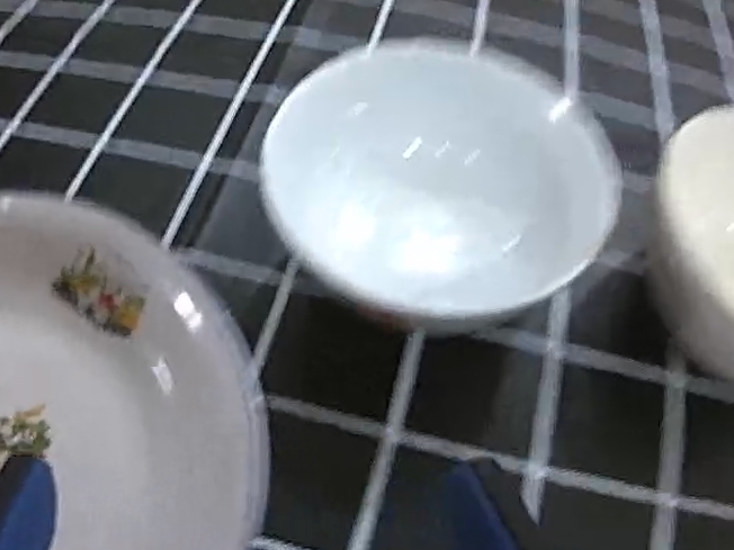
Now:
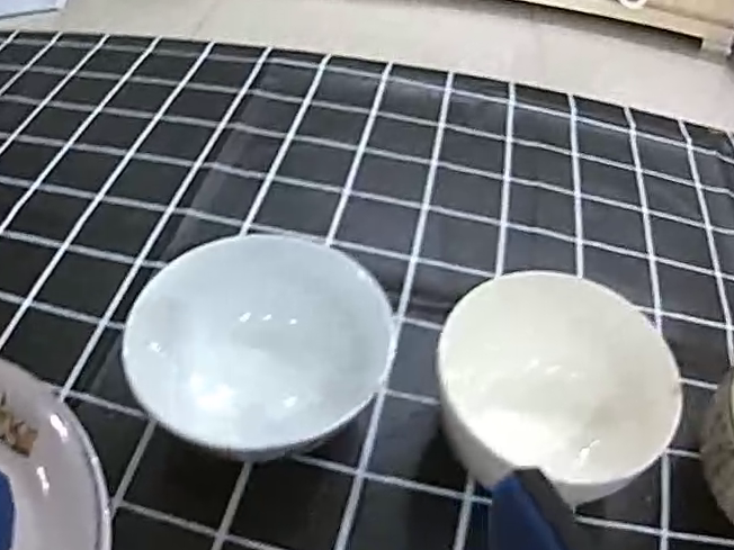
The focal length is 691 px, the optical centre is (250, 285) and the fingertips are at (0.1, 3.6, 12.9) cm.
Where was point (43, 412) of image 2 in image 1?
[147, 273]
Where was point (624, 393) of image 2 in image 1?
out of view
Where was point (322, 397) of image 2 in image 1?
[526, 252]
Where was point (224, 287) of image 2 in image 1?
[382, 112]
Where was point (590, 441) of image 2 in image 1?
out of view
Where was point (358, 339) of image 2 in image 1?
[555, 182]
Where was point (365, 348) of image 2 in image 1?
[564, 193]
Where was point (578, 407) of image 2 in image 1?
out of view
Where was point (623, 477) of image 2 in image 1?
out of view
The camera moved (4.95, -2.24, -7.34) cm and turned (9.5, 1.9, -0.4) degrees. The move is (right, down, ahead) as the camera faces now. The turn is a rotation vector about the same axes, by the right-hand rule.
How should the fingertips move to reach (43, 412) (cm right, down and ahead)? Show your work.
In image 1: (147, 273)
Lens distortion: too large to triangulate
Estimated depth ≈ 27.0 cm
Right of the camera ≈ -8.5 cm
Down from the camera ≈ 5.2 cm
Offset = (right, down, depth) - fingertips = (-8.5, 5.2, 27.0) - (0.1, 3.6, 12.9) = (-8.6, 1.6, 14.1) cm
Would closing now pinch that exact spot? no
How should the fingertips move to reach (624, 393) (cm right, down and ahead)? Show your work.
In image 1: out of view, so can't triangulate
Estimated depth ≈ 27.6 cm
Right of the camera ≈ 16.9 cm
Down from the camera ≈ 4.9 cm
Offset = (right, down, depth) - fingertips = (16.9, 4.9, 27.6) - (0.1, 3.6, 12.9) = (16.8, 1.3, 14.7) cm
Would closing now pinch that exact spot? no
